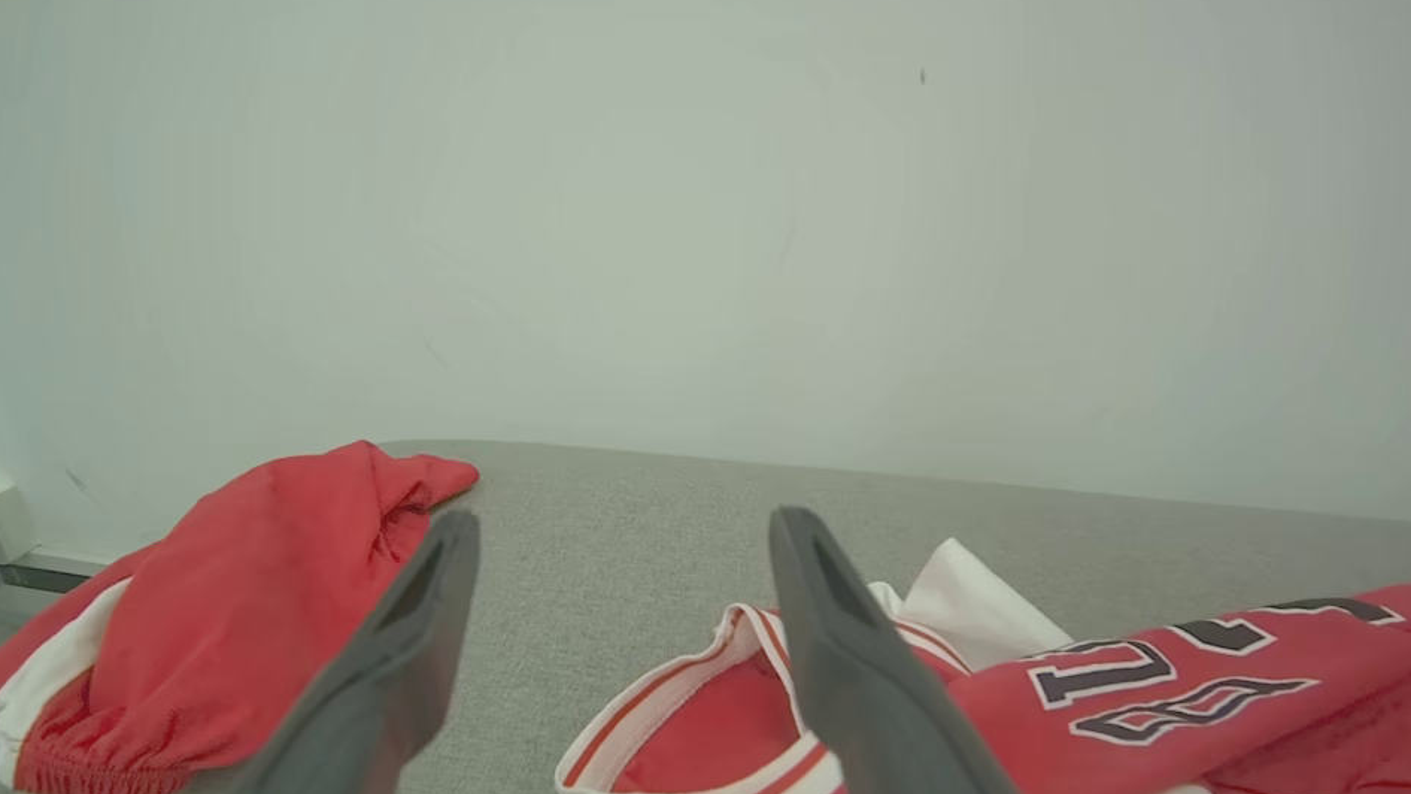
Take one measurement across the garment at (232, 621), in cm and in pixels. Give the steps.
Real size ≈ 26.5 cm
Edge pixels: (4, 783), (460, 461)
Apparent size = √((460 - 4)² + (783 - 461)²) = 558 px
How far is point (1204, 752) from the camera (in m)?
0.203
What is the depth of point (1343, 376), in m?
0.544
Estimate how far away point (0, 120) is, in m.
0.673
